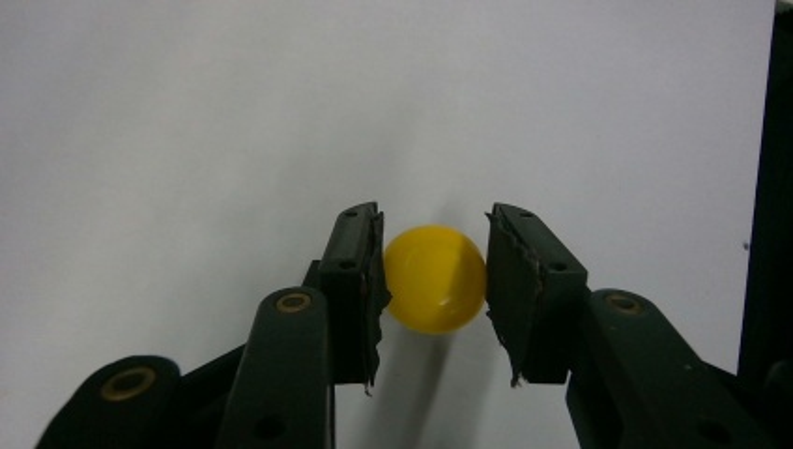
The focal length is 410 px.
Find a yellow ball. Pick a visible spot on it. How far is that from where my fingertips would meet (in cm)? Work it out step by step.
Where the fingertips would meet: pixel (431, 251), depth ≈ 11.4 cm
Yellow ball: pixel (436, 275), depth ≈ 8.9 cm
Forward = object depth - fingertip depth = 8.9 - 11.4 = -2.5 cm
Right of the fingertips ≈ -0.1 cm
Down from the fingertips ≈ 0.4 cm
Distance = √(forward² + right² + down²) = √((-2.5)² + (-0.1)² + 0.4²) = 2.5 cm
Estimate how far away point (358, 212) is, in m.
0.098
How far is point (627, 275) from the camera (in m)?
0.138
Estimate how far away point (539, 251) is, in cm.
7.7
